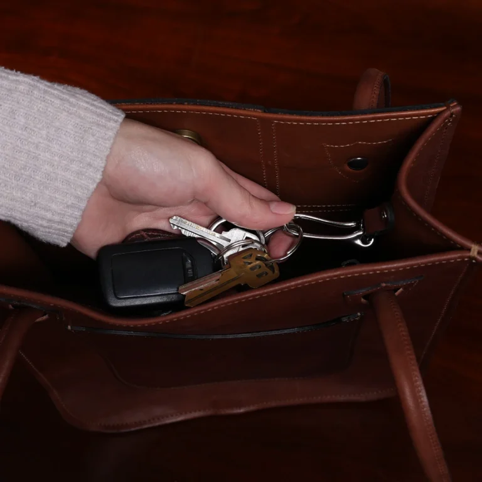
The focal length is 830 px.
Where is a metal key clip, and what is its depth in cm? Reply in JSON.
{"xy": [349, 224], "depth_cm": 50.4}
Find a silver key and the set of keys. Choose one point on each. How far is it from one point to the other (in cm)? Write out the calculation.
Silver key: at (199, 231), depth ≈ 51.2 cm
Set of keys: at (203, 262), depth ≈ 48.9 cm
Gap across the image ≈ 1.8 cm
Depth gap = 51.2 − 48.9 = 2.3 cm
Straight-line distance = √(gap across the image² + depth gap²) = √(1.8² + 2.3²) = 2.9 cm
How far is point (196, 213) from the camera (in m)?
0.549
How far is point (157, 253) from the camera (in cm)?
48.9
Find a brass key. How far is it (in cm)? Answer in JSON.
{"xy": [231, 277], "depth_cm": 47.2}
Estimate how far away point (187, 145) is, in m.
0.485
